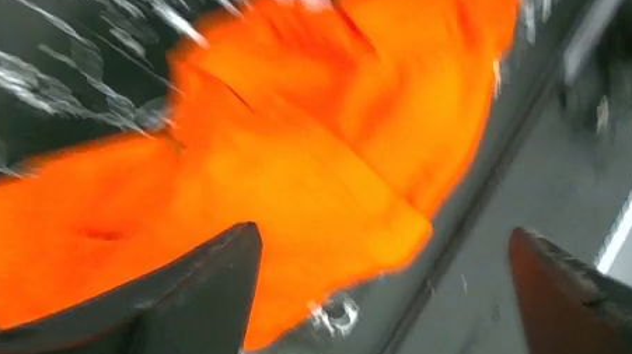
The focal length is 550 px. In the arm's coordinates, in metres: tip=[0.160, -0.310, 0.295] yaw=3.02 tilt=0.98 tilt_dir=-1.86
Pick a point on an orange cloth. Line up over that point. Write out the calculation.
Orange cloth: at (328, 123)
Spot straight below the gripper: (302, 225)
Error right in the image ~ 0.016 m
Error up in the image ~ 0.074 m
Image right, in the arm's axes = (cos(yaw), sin(yaw)) = (cos(3.02), sin(3.02)) = (-0.993, 0.121)
Image up, in the arm's axes = (-sin(yaw), cos(yaw)) = (-0.121, -0.993)
Move = error right * image right + error up * image up = 0.016 * (-0.993, 0.121) + 0.074 * (-0.121, -0.993) = (-0.025, -0.072) m
New position = tip + move = (0.160, -0.310) + (-0.025, -0.072) = (0.135, -0.382) m
Length of the move = sqrt((-0.025)**2 + (-0.072)**2) = 0.076 m
Already lined up (within 0.02 m)? 0.076 >= 0.02, so no
